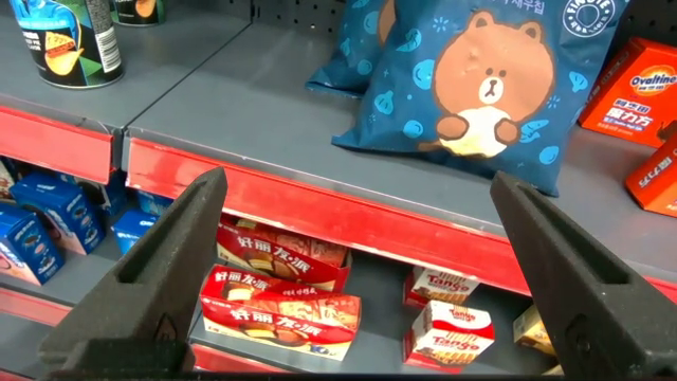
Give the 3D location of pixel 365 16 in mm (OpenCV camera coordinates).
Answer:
(25, -157, 309)

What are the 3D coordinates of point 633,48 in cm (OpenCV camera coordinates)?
(31.6, -15.2, 36.5)

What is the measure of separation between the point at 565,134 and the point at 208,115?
0.284m

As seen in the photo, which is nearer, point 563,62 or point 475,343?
point 563,62

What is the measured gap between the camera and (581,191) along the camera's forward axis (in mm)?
310

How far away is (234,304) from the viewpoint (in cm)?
47.3

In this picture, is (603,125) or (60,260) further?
(60,260)

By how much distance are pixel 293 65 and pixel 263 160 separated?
0.541ft

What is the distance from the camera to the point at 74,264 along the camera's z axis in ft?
1.840

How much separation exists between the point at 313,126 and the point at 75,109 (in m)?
0.190

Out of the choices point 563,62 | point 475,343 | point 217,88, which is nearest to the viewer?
point 563,62

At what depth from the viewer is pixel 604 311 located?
2.74 inches

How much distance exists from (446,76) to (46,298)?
638mm

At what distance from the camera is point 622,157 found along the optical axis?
0.370 meters

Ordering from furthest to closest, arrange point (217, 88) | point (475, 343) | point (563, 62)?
point (475, 343), point (217, 88), point (563, 62)

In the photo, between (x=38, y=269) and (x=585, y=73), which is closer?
(x=585, y=73)

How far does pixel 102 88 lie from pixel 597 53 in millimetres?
395

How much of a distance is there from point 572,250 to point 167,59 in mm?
382

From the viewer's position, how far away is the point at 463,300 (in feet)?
2.065

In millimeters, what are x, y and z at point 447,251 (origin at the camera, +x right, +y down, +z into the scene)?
(85, 47, 266)

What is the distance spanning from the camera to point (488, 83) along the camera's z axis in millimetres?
238

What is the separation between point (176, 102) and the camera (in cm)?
29.9

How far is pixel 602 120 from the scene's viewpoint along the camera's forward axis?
399 mm
